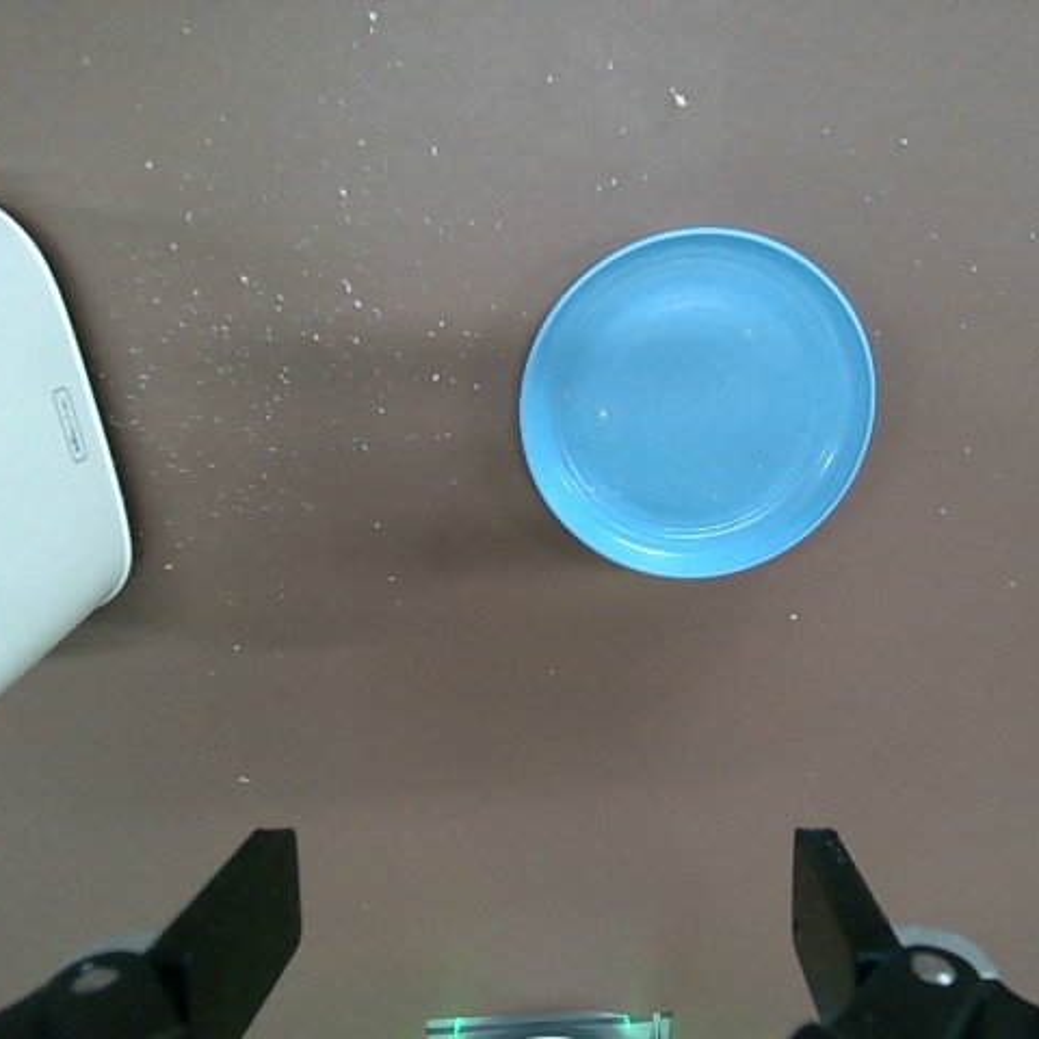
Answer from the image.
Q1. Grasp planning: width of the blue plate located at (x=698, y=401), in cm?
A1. 19.8 centimetres

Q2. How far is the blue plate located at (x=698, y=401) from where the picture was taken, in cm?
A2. 48.2 centimetres

